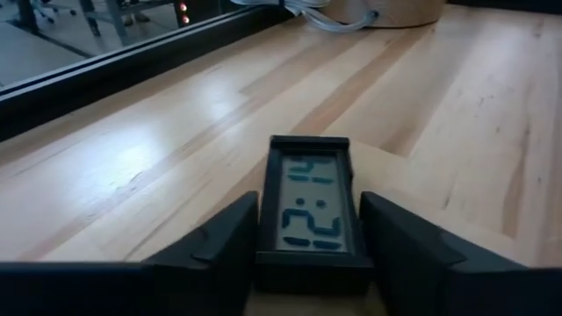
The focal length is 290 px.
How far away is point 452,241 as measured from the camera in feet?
0.222

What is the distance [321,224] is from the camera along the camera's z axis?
0.093 m

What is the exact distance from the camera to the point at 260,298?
0.089m

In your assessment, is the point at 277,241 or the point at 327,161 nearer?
the point at 277,241

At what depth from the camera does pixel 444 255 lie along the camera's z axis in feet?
0.201

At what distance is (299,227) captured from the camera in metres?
0.092

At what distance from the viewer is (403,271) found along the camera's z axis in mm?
75

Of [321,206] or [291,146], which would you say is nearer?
[321,206]

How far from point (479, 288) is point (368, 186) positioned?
0.258 feet

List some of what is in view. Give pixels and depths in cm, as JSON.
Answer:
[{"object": "grey digit display", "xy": [309, 211], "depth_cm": 9.7}]

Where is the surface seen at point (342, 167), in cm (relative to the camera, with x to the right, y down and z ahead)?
(2.4, 0.3, 11.3)

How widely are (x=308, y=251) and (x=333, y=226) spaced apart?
0.013 metres

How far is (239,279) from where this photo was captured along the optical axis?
0.258ft

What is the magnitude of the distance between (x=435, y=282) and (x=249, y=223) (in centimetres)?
5.1

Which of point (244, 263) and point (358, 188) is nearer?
point (244, 263)

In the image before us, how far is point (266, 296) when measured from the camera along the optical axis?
8.9 centimetres

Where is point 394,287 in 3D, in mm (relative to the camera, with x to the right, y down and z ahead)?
(31, 36, 79)
